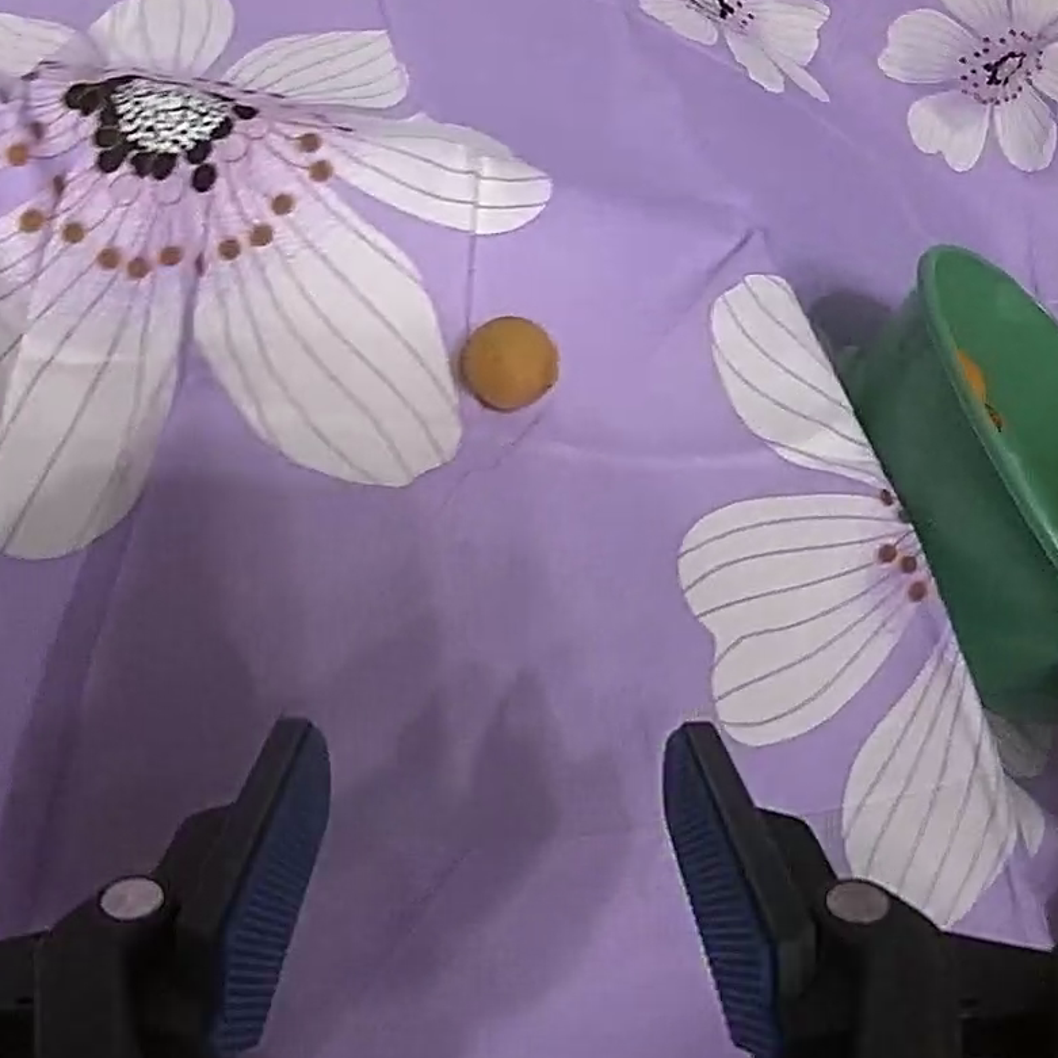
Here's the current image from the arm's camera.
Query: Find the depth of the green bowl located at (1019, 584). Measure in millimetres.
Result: ~218 mm
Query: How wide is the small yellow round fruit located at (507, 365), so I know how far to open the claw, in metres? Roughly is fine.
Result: ~0.03 m
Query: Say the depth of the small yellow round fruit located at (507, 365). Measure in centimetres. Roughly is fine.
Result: ~22 cm
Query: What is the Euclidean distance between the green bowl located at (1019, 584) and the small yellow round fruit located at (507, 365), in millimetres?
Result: ~167 mm
